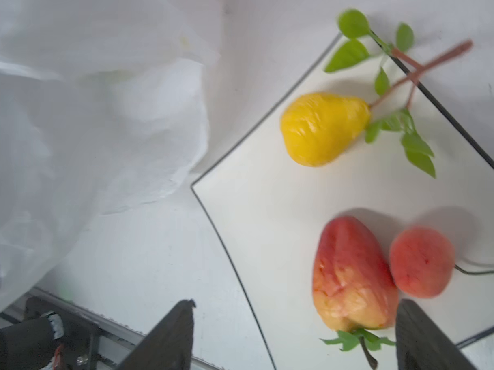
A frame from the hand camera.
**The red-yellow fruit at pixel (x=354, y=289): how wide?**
approximately 4.8 cm

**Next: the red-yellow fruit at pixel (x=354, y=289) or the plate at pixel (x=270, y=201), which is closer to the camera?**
the red-yellow fruit

